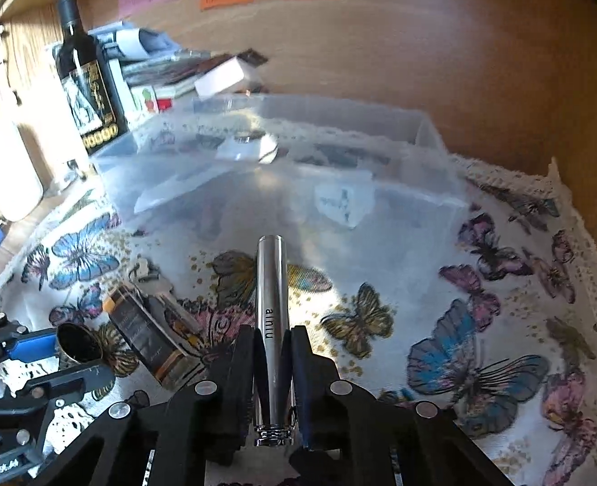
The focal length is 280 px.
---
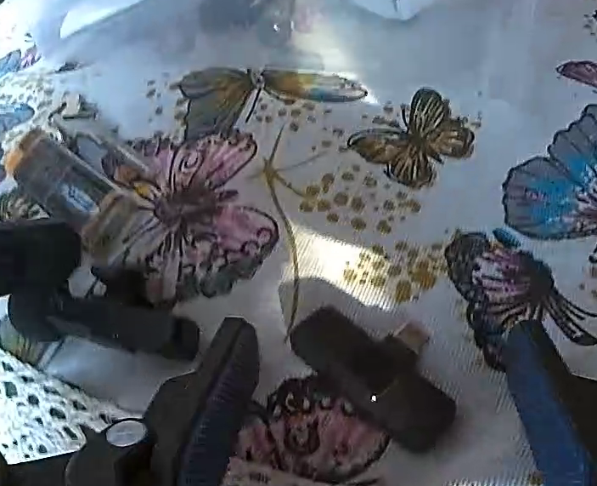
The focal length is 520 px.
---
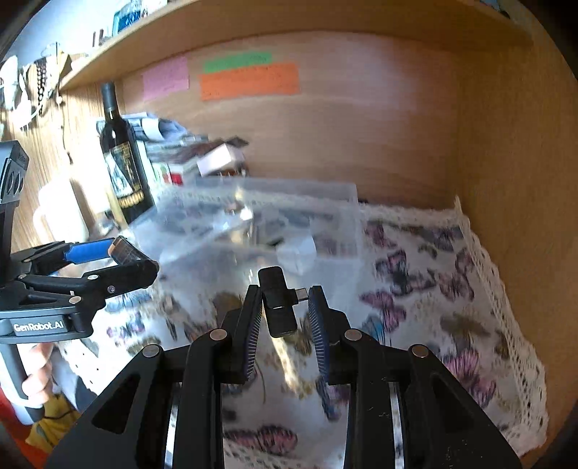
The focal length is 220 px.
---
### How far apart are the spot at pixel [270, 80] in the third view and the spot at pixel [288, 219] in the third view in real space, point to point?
about 26.6cm

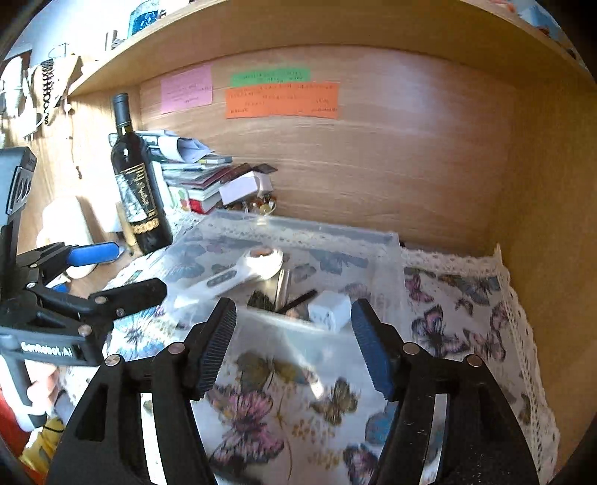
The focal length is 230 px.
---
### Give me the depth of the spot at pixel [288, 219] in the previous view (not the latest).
about 35.5cm

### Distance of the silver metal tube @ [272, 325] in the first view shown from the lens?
about 11.4cm

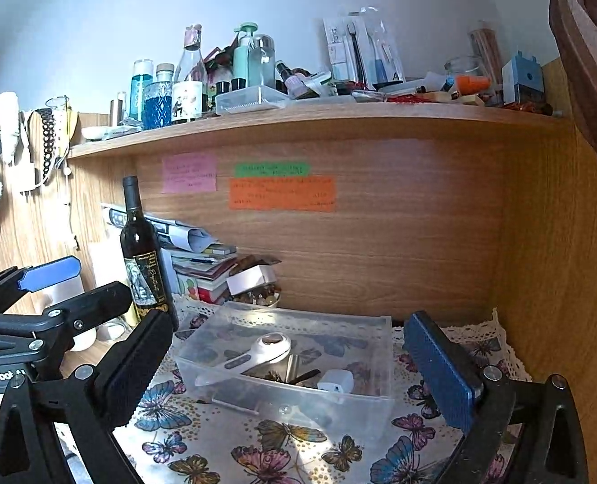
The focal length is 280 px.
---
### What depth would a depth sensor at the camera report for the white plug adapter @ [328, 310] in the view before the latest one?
about 21.8cm

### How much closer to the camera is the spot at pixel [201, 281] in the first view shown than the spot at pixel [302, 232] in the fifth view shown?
34.4cm

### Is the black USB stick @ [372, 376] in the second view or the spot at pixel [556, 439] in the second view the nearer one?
the spot at pixel [556, 439] in the second view

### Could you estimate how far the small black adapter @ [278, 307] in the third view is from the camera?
about 11.4cm

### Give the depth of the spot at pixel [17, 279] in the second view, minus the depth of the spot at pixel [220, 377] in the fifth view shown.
-15.4cm

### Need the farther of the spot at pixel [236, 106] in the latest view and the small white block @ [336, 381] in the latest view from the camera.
the small white block @ [336, 381] in the latest view

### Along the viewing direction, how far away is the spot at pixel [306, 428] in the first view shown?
about 6.5cm

